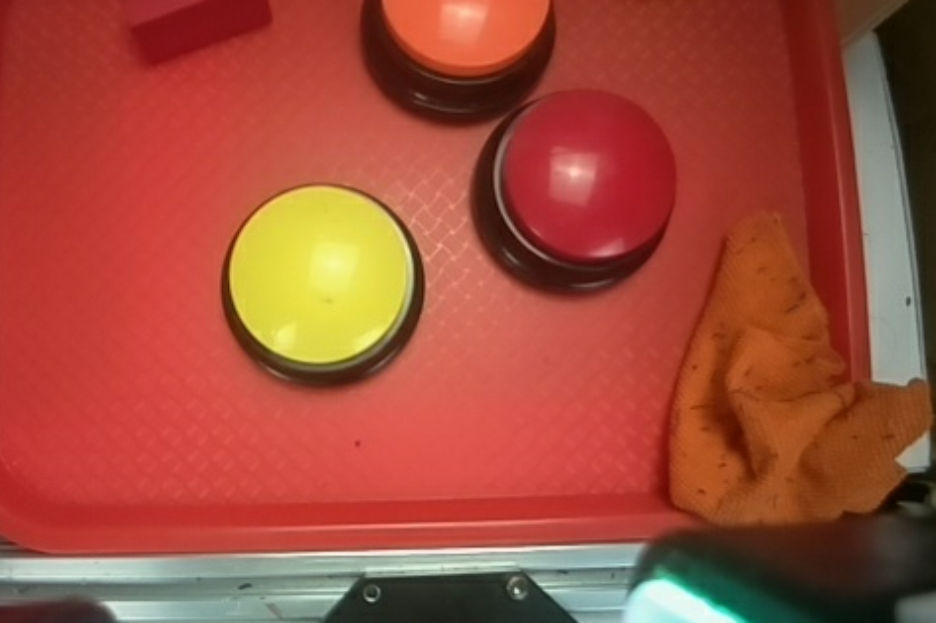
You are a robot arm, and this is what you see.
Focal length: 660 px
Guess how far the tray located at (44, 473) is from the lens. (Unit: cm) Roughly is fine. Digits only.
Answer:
28
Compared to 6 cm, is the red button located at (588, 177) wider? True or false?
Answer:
True
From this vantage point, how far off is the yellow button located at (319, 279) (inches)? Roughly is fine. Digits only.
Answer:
10
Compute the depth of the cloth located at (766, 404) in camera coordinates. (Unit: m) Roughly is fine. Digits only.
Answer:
0.26
